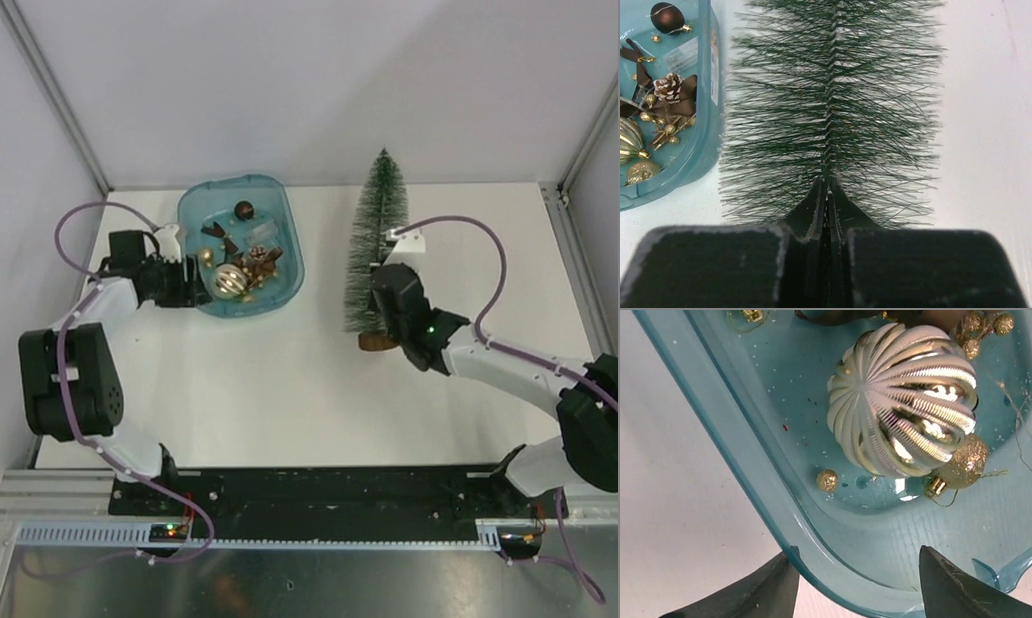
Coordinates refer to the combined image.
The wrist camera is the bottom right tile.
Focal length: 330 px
### Can the hand, opened 27 mm, get around the small gold bead at (827,480)? Yes or no?
Yes

### Okay, the small gold bead at (827,480) versus the ribbed gold-and-silver ball at (902,396): which one's closer to the camera? Reply in plain English.
Out of the small gold bead at (827,480) and the ribbed gold-and-silver ball at (902,396), closest to the camera is the ribbed gold-and-silver ball.

